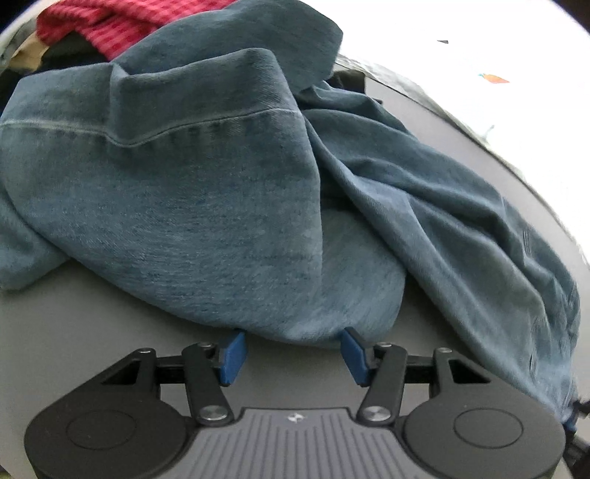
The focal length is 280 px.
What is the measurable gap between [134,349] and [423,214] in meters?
0.226

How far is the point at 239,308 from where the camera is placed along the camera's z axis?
0.143 m

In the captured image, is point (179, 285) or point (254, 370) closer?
point (179, 285)

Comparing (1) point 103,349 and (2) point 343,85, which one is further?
(2) point 343,85

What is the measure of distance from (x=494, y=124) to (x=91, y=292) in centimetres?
70.8

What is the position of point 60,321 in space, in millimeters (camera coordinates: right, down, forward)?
(-168, 38, 141)

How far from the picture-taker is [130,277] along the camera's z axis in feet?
0.466

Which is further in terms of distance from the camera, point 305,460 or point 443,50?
point 443,50

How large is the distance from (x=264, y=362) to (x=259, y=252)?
0.259ft

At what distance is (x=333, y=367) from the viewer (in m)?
0.187

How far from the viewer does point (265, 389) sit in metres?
0.170

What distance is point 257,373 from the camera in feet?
0.568

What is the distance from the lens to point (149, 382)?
0.235ft

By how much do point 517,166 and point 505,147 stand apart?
0.067 meters

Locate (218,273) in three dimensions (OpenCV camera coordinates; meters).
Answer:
(-0.041, 0.003, 0.143)

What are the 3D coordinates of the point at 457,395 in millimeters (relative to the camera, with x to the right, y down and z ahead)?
(45, 35, 62)

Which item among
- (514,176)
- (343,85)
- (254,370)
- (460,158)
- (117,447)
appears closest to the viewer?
(117,447)

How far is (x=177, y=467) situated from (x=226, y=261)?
0.112 meters

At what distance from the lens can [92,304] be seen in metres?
0.154

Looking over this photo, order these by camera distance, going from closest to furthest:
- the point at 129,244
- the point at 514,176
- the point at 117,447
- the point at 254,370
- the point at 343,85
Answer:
1. the point at 117,447
2. the point at 129,244
3. the point at 254,370
4. the point at 343,85
5. the point at 514,176

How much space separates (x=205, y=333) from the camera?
0.555 ft

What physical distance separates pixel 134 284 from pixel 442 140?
50.2cm

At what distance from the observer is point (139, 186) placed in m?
0.142
